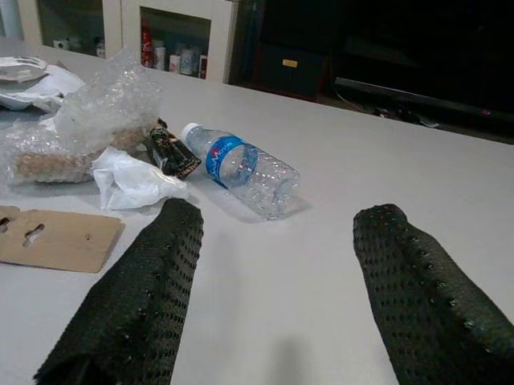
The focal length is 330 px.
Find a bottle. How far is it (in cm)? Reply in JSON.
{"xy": [242, 168], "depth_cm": 31.1}
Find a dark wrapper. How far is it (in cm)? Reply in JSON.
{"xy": [170, 151], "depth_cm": 33.2}
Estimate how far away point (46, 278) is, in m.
0.208
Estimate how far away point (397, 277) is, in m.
0.075
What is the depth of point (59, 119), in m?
0.258
